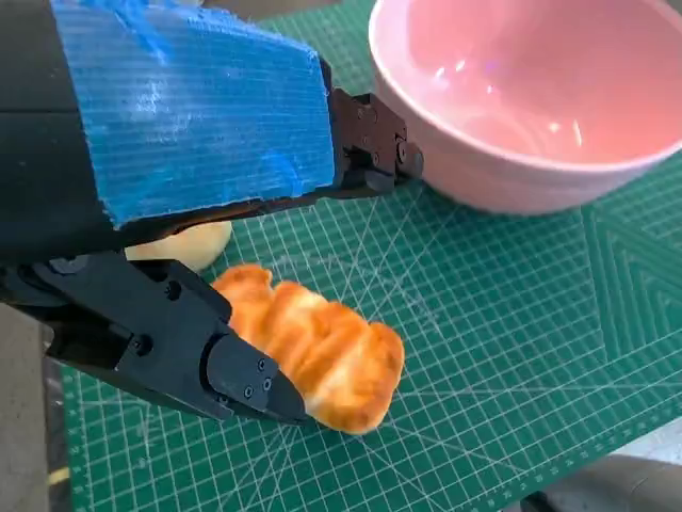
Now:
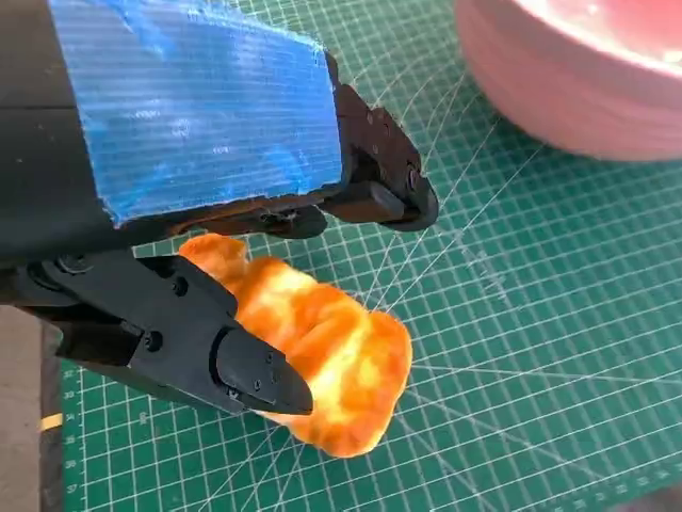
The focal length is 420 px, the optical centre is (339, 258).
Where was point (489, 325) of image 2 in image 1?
[428, 355]
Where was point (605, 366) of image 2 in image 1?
[522, 380]
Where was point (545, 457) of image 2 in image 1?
[478, 459]
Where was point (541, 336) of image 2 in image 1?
[470, 360]
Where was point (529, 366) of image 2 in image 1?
[461, 386]
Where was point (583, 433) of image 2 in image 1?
[507, 437]
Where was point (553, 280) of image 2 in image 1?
[477, 313]
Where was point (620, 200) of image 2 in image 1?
[526, 242]
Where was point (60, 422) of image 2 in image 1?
[67, 475]
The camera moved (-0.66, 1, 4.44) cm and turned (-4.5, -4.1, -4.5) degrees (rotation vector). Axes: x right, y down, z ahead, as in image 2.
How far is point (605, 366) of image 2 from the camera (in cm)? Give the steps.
Match in image 1: (522, 380)
Lens distortion: small
Without the rotation = (522, 380) rotated by (4.5, 4.1, 4.5) degrees = (545, 364)
Shift in x = 545 - 605 = -60 px
Pixels from centre = 545 - 339 = 206 px
Depth = (focal length · move right - pixels from centre · move ahead) / shift = (420 · (-0.66) - 206 · 4.44) / (-60) = (-277.2 - 914.64) / (-60) = -1191.84 / (-60) = 19.9 cm
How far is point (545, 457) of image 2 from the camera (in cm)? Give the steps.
Match in image 1: (478, 459)
Lens distortion: small
Without the rotation = (478, 459) rotated by (4.5, 4.1, 4.5) degrees = (492, 435)
Shift in x = 492 - 545 = -53 px
Pixels from centre = 492 - 339 = 153 px
Depth = (focal length · move right - pixels from centre · move ahead) / shift = (420 · (-0.66) - 153 · 4.44) / (-53) = (-277.2 - 679.32) / (-53) = -956.52 / (-53) = 18.0 cm
